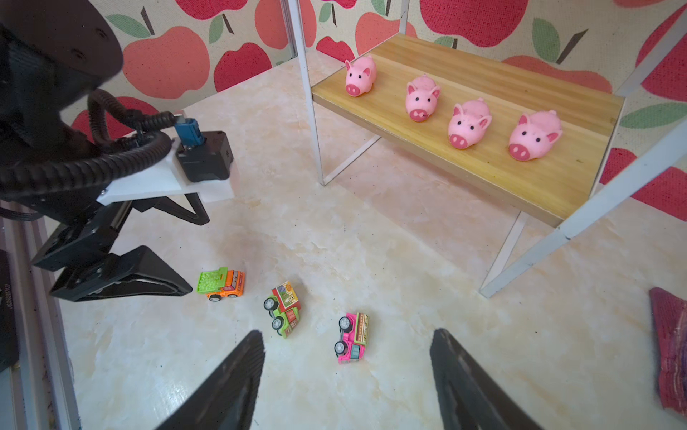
the pigs at [468, 124] ahead of fingertips along the approach axis = 152 millimetres
claw alignment to the pigs at [468, 124] = Right: 108 millimetres; up: 51 millimetres
left or right from the jaws to the toy cars at [284, 311] = Left
